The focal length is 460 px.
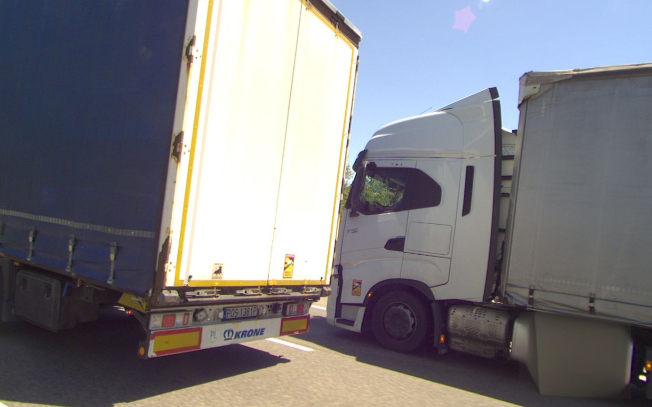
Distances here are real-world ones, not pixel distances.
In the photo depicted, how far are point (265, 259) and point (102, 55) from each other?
2.60m

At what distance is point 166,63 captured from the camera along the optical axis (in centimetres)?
384

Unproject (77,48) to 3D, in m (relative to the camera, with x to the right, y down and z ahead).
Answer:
(-2.37, -1.42, 4.59)

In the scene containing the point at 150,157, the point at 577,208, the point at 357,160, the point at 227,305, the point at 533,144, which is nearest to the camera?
the point at 227,305

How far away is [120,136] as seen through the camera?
13.4 feet

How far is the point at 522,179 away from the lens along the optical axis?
642 cm

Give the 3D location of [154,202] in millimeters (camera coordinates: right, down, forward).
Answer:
(-1365, -4, 3719)

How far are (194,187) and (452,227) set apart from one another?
14.2 ft

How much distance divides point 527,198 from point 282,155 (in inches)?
168

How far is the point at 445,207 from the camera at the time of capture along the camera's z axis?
698 centimetres

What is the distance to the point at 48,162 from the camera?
4.62 meters

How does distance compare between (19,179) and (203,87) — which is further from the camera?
(19,179)

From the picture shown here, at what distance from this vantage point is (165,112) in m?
3.79

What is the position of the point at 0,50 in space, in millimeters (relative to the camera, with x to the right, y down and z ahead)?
(-3726, -1679, 5503)

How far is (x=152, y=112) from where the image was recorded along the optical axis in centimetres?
386

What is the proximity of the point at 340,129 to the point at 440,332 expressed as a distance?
394 cm

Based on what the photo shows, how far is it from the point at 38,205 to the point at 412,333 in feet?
17.5

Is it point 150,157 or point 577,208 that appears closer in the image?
point 150,157

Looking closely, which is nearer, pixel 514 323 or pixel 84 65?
pixel 84 65

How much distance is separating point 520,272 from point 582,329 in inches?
39.7

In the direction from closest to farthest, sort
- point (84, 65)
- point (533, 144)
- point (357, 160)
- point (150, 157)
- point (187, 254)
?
point (187, 254), point (150, 157), point (357, 160), point (84, 65), point (533, 144)

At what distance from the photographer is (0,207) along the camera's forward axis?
5.07m

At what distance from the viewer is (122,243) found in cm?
388
